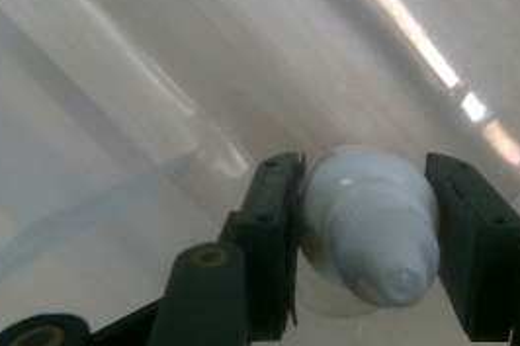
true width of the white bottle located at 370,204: 2.6 cm
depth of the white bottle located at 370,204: 7.8 cm
